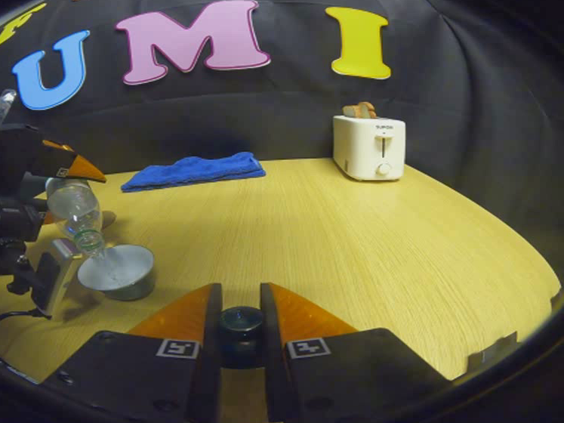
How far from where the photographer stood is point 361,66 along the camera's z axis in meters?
0.532

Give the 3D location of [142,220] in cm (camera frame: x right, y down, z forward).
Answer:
(-25.1, 2.2, 38.5)

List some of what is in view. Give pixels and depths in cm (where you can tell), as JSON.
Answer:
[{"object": "cream toaster", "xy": [368, 146], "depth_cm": 48.0}, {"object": "folded blue towel", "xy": [194, 171], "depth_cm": 57.6}, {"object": "teacup lid", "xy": [240, 326], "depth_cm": 9.9}, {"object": "wooden table", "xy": [359, 247], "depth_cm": 30.7}, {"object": "bottle", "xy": [75, 213]}]

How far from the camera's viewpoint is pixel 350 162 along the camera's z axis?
527 millimetres

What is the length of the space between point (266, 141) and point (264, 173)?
0.439ft

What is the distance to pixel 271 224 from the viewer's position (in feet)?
1.212

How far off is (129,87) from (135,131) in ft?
0.473

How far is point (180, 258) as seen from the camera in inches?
11.37

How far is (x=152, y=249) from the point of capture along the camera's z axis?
0.306 m

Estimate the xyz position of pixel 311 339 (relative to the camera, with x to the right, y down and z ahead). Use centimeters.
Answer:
(1.3, 5.3, 7.7)

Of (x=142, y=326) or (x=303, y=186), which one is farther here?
(x=303, y=186)

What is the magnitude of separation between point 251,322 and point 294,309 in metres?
0.022

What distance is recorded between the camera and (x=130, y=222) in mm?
376

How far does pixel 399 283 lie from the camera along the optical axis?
236 millimetres

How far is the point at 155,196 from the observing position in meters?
0.484

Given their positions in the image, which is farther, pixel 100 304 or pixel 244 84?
pixel 244 84

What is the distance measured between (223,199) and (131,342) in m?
0.415

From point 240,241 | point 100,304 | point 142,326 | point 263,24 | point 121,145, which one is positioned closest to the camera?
point 142,326
